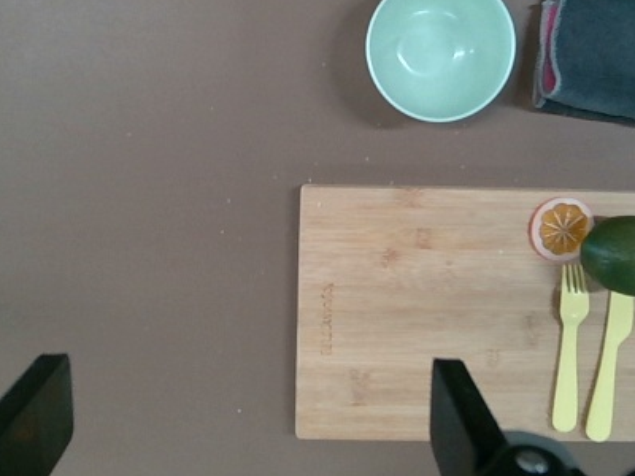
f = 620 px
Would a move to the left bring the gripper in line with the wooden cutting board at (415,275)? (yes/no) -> no
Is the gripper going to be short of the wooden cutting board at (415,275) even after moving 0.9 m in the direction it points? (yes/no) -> no
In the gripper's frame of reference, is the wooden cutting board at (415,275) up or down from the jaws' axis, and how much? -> down: 0.097 m
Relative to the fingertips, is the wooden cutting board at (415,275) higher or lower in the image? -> higher
